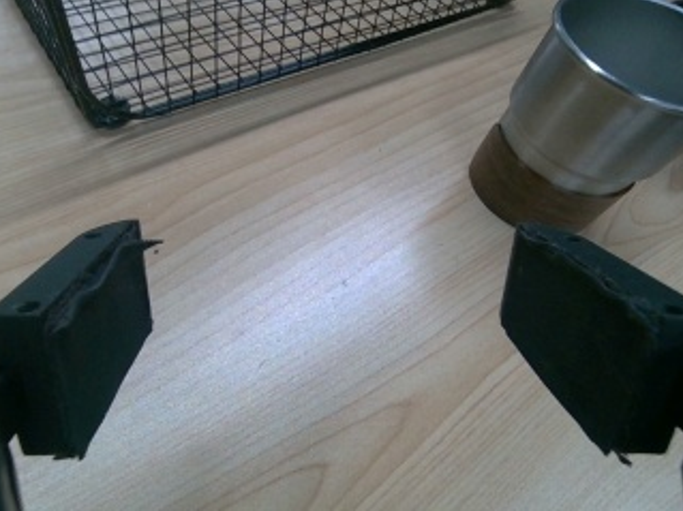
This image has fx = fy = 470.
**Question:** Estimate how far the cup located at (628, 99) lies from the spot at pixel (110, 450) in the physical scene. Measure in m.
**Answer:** 0.216

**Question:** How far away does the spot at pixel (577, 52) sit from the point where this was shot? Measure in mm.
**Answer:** 176

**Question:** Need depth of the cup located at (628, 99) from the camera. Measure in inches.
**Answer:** 6.8

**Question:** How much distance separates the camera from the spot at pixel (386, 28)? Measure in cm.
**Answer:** 31.0

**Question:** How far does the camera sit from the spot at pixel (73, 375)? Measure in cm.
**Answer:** 6.9

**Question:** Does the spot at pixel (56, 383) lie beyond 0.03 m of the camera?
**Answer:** Yes.

